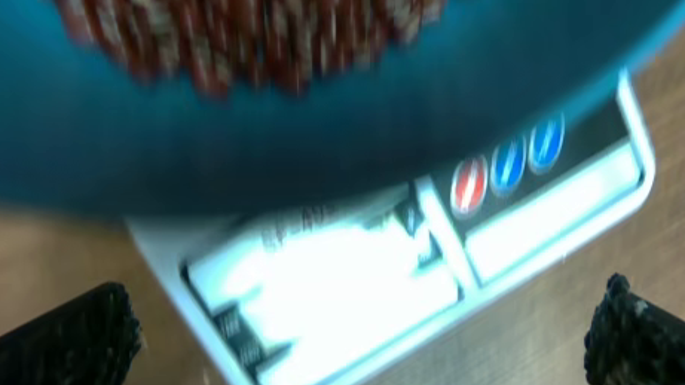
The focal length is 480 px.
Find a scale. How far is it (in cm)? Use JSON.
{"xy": [315, 289], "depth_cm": 14.3}
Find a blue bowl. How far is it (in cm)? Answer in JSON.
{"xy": [28, 125], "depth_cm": 7.0}
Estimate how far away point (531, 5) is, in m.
0.096
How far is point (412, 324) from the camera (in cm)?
15.2
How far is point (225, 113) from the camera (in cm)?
10.2
